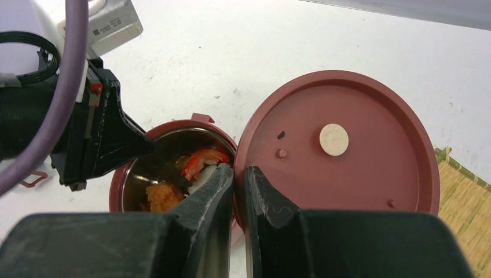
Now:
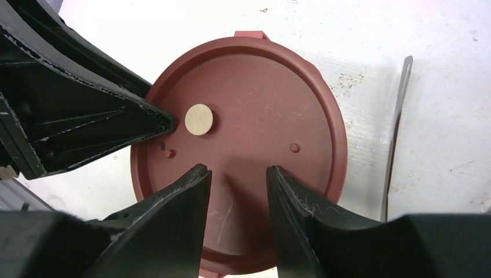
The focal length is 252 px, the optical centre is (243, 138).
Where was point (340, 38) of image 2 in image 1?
hidden
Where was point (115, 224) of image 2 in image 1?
on the gripper
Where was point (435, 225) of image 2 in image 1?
on the gripper
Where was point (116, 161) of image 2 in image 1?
[77, 203]
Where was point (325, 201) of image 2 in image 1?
on the gripper
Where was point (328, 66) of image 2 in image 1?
hidden
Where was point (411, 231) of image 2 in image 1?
on the gripper
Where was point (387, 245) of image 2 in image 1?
on the gripper
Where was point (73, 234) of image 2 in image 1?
on the gripper
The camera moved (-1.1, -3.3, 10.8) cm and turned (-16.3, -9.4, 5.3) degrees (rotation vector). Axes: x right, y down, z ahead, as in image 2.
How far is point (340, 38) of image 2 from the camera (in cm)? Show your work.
Match in image 1: hidden, so can't triangulate
Depth by eye ≈ 29.5 cm
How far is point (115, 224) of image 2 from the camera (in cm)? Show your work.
Match in image 1: it moves with the camera, so can't triangulate
Depth by eye ≈ 6.2 cm
